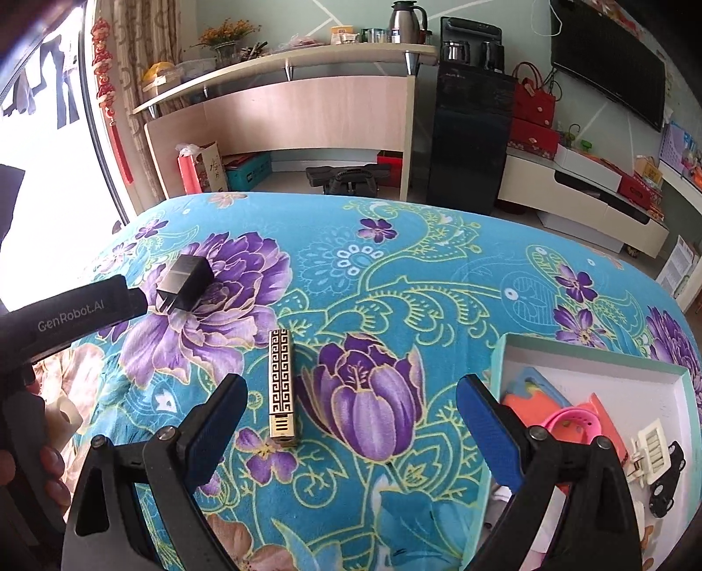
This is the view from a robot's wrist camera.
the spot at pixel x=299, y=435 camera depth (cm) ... 15.5
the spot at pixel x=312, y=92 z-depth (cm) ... 102.1
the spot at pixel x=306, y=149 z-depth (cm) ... 143.2
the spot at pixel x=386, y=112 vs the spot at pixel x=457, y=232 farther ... spot at pixel x=386, y=112
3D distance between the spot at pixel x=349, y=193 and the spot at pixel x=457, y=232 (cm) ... 88.6
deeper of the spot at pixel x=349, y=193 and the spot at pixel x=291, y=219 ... spot at pixel x=349, y=193
